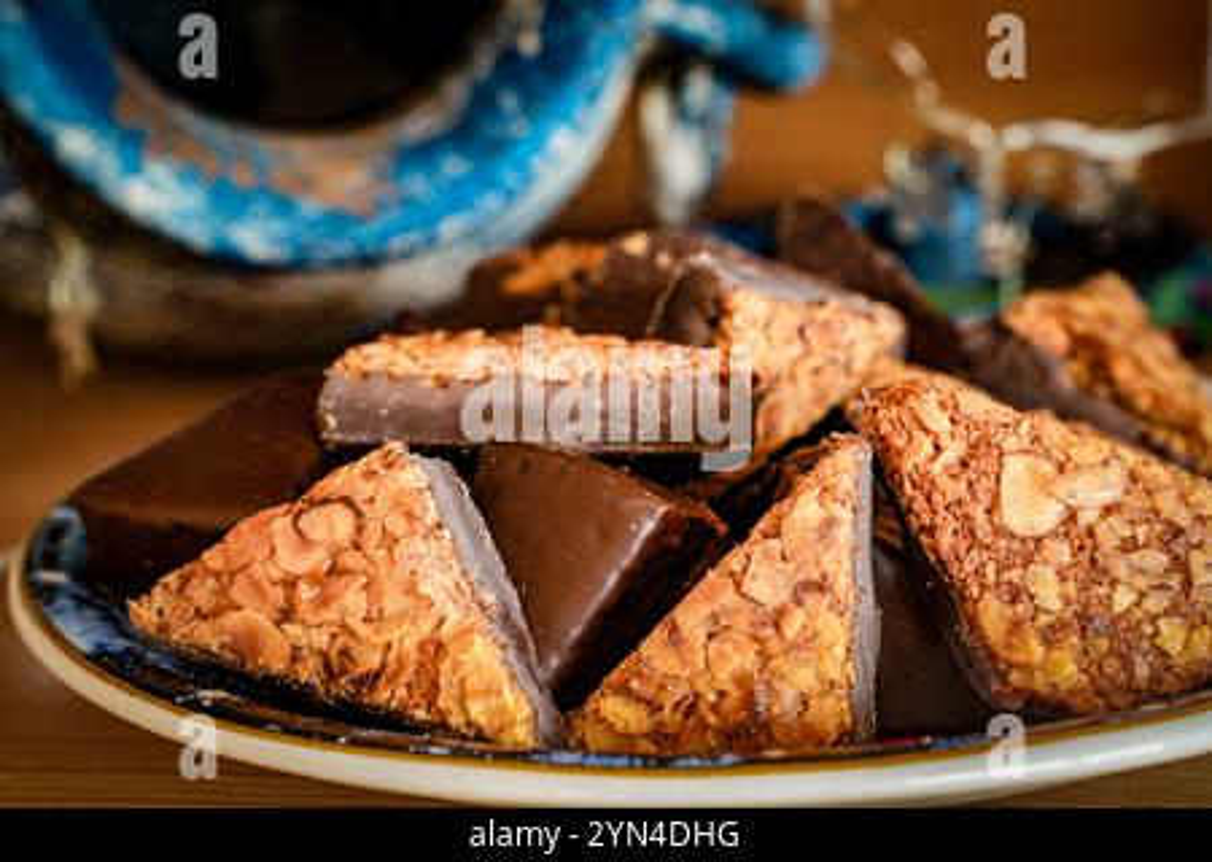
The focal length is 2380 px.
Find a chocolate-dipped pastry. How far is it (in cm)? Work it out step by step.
Pixel: (367, 602)
Edges: (168, 575), (529, 645)
Size in pixels = √((529 - 168)² + (645 - 575)²) = 368 px
Real size ≈ 5.2 cm
Depth = focal length × real size / size in pixels = 2380 × 5.2 / 368 = 33.6 cm
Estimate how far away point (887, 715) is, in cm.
33.4
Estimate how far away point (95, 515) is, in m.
0.381
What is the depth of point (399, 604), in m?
0.332
